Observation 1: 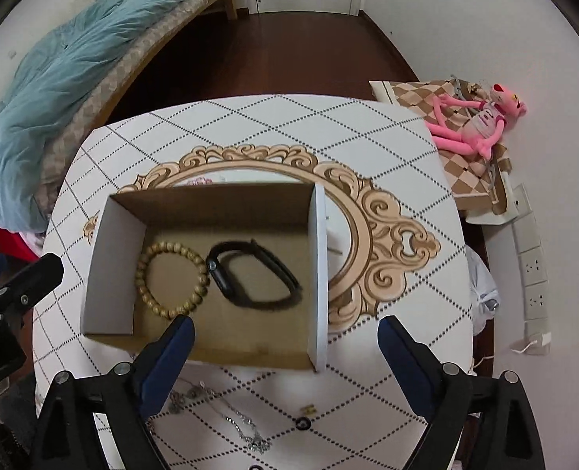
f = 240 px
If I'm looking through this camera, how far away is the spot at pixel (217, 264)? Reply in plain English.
Around 7.0 in.
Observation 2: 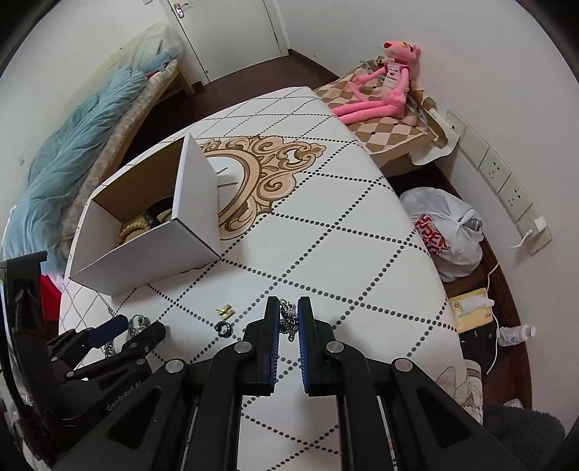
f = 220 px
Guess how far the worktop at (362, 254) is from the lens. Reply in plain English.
It's roughly 6.7 in from the lens.
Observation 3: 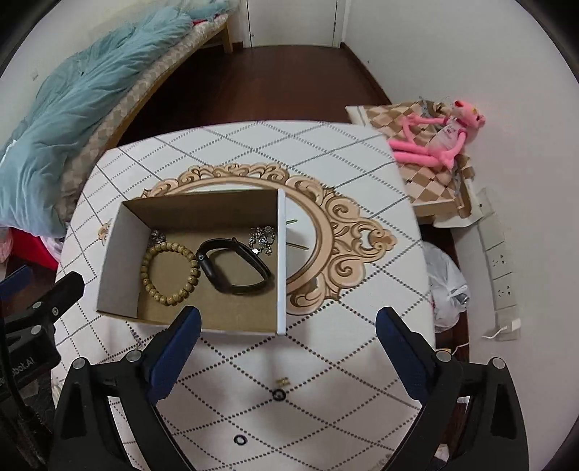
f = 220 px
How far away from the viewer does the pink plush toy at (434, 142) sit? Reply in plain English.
Depth: 20.9 in.
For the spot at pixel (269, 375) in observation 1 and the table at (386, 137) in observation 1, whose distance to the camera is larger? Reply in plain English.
The table at (386, 137) in observation 1.
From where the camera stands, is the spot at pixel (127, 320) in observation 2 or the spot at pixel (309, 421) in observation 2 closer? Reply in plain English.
The spot at pixel (309, 421) in observation 2 is the nearer one.
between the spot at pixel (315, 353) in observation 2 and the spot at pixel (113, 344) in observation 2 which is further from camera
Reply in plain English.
The farther one is the spot at pixel (113, 344) in observation 2.
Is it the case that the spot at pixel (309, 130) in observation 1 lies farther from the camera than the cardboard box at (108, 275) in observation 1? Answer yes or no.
Yes.
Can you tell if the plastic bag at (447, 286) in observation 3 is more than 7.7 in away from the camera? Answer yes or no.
Yes.
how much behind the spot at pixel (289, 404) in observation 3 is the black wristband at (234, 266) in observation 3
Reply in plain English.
Just about 2.0 in.
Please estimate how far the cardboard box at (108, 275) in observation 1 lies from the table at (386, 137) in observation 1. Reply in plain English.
The distance is about 12.9 in.
